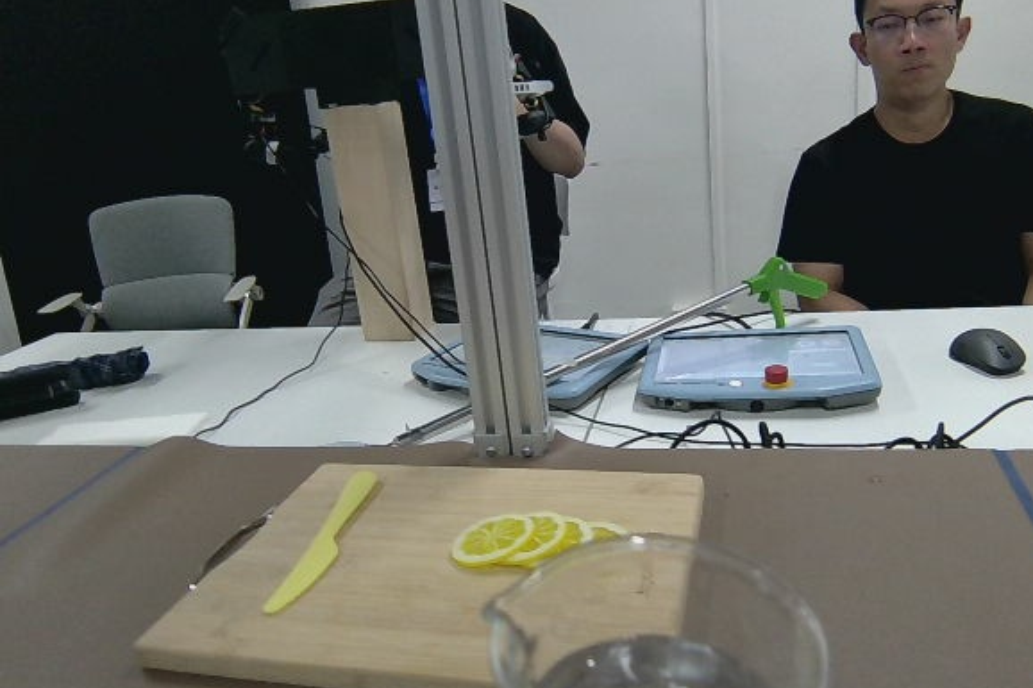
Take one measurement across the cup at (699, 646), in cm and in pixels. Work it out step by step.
Physical span ≈ 4.9 cm
Edges: (490, 646), (826, 646)
Span in pixels = 826 − 490 = 336 px
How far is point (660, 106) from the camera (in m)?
2.491
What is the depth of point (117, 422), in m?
1.178
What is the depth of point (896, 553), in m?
0.555
